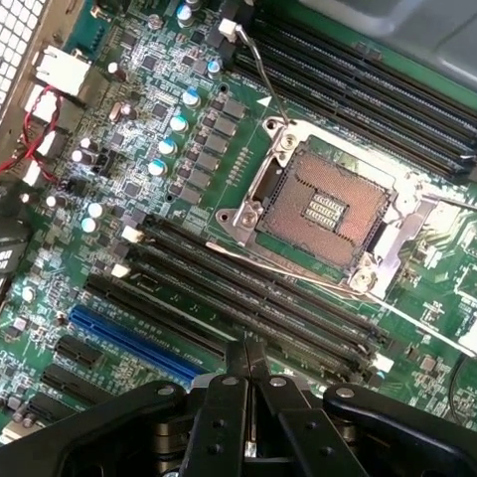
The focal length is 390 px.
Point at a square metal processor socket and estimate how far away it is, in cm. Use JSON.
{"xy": [325, 209], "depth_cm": 21.3}
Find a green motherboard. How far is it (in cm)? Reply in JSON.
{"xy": [457, 260], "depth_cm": 21.1}
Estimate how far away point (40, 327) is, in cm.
23.2
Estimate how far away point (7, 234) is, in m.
0.209
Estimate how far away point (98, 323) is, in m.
0.219
